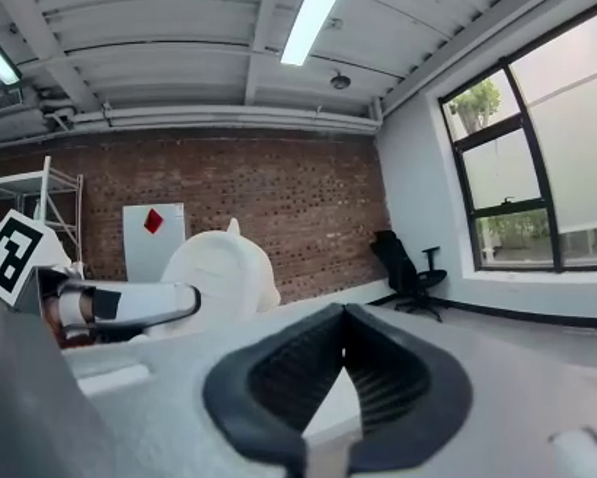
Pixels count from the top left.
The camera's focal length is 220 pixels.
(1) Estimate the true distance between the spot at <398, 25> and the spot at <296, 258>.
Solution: 2.63m.
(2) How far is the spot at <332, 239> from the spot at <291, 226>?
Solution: 0.53m.
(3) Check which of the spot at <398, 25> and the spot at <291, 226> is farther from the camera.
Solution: The spot at <291, 226>.
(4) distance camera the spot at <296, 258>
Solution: 2.59m.
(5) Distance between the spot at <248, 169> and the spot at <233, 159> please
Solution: 0.21m.
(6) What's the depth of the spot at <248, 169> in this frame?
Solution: 2.46m.
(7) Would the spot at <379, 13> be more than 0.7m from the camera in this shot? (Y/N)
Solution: Y.
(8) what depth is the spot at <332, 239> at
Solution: 2.70m.
